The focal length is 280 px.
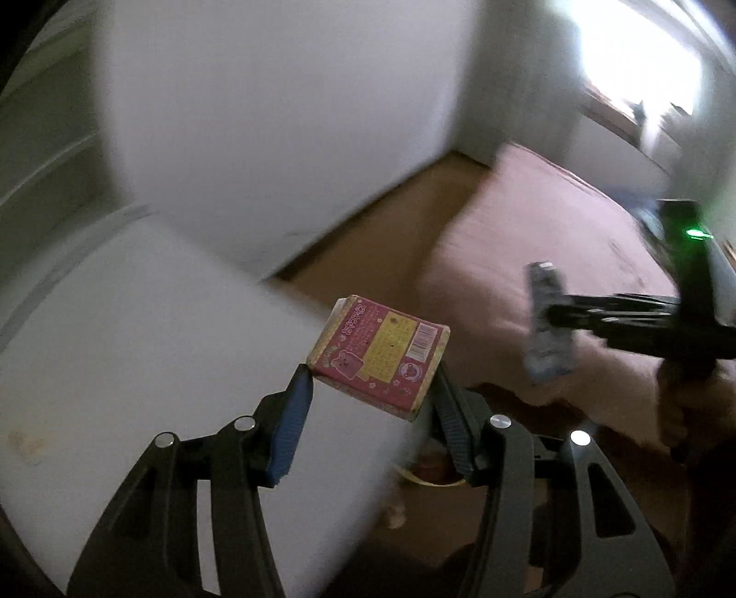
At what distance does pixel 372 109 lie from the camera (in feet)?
3.248

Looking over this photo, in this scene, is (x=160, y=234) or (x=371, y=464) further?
(x=160, y=234)

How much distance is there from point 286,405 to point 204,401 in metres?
0.095

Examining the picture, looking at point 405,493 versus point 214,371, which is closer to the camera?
point 214,371

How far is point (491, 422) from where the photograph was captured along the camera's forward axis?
0.239 ft

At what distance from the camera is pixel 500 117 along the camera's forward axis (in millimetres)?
1927

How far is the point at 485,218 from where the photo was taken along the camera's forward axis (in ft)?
2.625

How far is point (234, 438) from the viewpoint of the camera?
0.067 m

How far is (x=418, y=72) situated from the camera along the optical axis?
3.599 feet

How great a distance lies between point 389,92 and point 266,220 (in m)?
0.807

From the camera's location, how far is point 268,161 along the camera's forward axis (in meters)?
0.710

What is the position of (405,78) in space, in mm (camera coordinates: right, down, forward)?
(175, -1054, 1046)

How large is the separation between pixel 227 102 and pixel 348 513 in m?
0.738

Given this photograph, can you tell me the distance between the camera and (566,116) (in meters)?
1.584

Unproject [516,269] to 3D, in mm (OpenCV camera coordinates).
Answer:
(376, -75, 654)

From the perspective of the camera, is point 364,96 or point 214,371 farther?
point 364,96

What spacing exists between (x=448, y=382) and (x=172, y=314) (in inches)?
7.68
